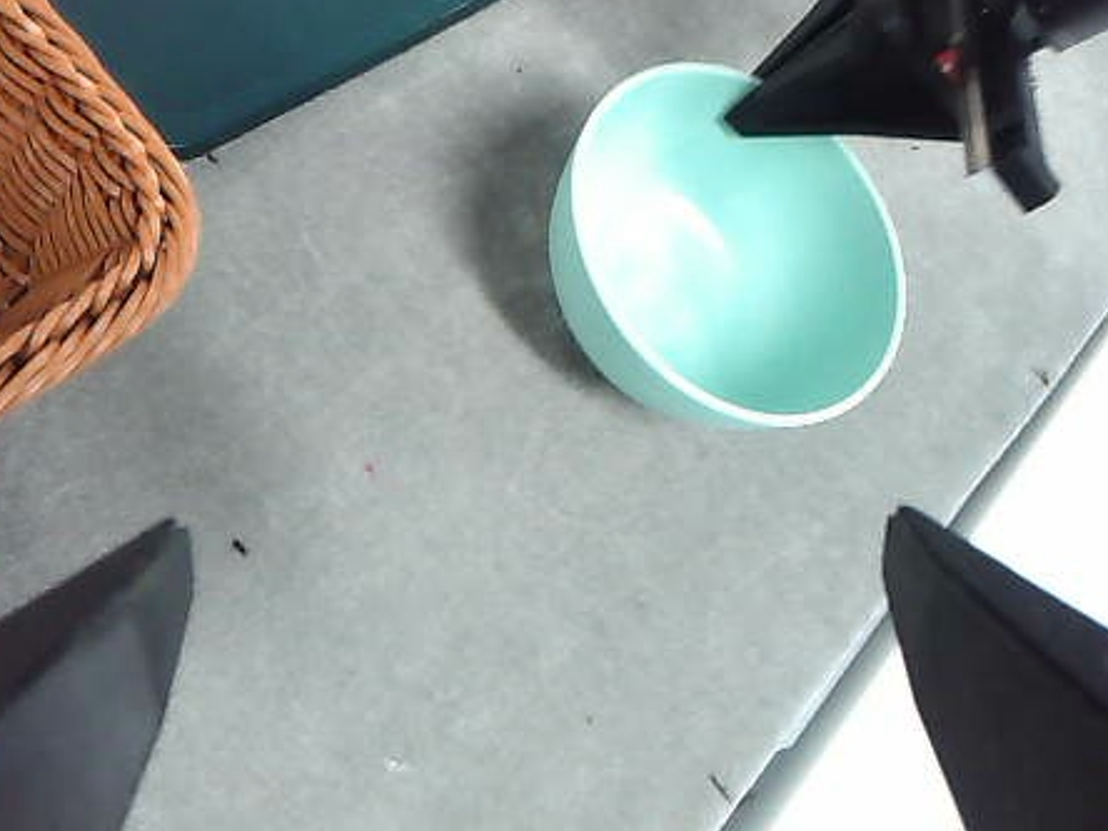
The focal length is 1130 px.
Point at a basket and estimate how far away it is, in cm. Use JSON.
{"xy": [6, 215], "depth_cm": 31.1}
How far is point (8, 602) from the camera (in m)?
0.289
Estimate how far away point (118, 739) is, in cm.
10.4
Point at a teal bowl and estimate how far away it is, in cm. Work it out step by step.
Location: (727, 265)
Edge pixels: (550, 245), (897, 245)
Span in pixels = 897 − 550 = 347 px
Physical span ≈ 11.6 cm
Distance = focal length × physical span / span in pixels = 1130 × 11.6 / 347 = 37.8 cm
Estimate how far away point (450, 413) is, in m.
0.355
